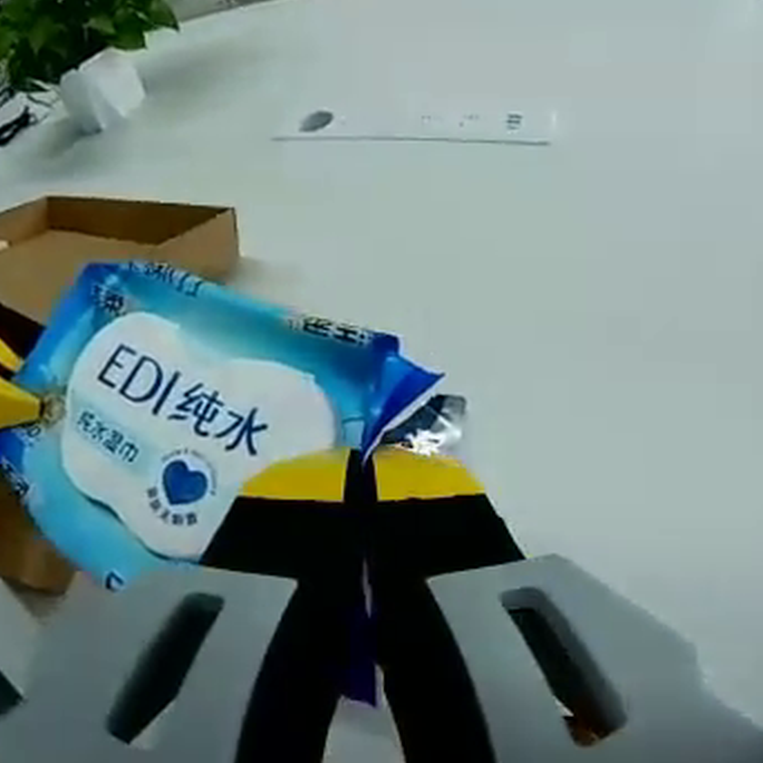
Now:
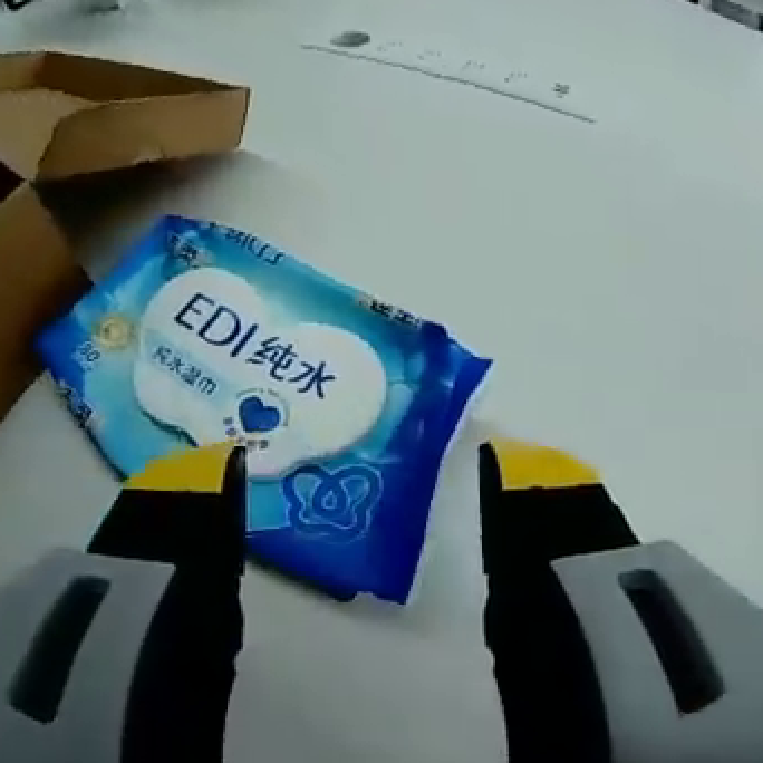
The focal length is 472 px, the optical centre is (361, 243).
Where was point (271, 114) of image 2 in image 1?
[258, 221]
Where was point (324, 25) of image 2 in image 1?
[290, 112]
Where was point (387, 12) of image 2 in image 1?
[346, 80]
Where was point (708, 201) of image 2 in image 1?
[674, 190]
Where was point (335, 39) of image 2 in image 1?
[303, 124]
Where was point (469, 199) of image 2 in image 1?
[447, 258]
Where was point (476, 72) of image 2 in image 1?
[435, 125]
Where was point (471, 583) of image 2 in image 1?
hidden
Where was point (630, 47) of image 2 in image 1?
[578, 48]
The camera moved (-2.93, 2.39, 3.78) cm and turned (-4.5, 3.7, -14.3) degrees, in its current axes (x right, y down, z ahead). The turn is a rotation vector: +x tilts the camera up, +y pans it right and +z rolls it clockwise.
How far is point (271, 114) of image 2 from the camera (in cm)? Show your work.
Same point in image 1: (258, 221)
Lens distortion: small
Corrected for the turn = (258, 221) rotated by (4.5, -3.7, 14.3) degrees = (238, 154)
Parallax in y = 154 - 114 = 40 px
Pixels from centre = 154 - 243 = -89 px
Depth = (focal length * move down - pixels from centre * move ahead) / parallax = (472 * 2.39 - (-89) * 3.78) / 40 = (1128.08 - (-336.42)) / 40 = 1464.5 / 40 = 36.6 cm
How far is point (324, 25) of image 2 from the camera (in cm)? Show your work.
Same point in image 1: (290, 112)
Lens distortion: too large to triangulate
Depth by eye: about 48.0 cm
